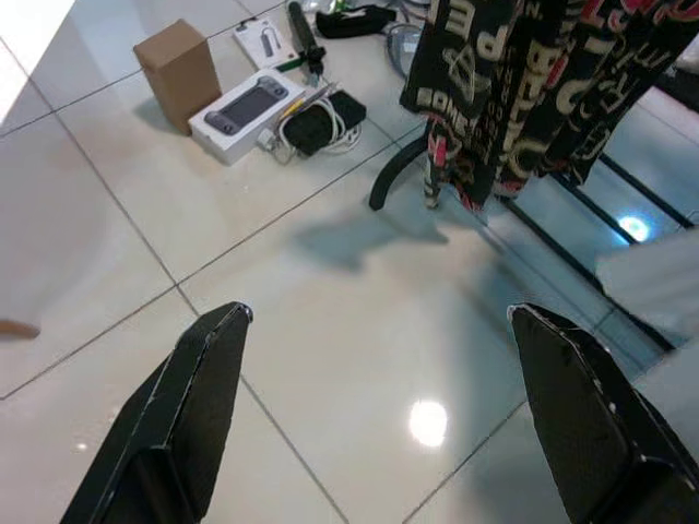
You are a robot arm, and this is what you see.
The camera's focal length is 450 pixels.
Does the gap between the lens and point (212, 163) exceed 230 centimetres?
No
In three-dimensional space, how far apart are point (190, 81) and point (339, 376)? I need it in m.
I'd say 0.630 metres.
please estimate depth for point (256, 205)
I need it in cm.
Point (256, 205) sits about 89.0 centimetres away.
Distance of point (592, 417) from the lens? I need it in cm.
It's roughly 7.6 centimetres from the lens.
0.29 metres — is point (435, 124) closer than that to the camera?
No
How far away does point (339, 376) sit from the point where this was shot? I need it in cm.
Somewhere near 75.0 centimetres.
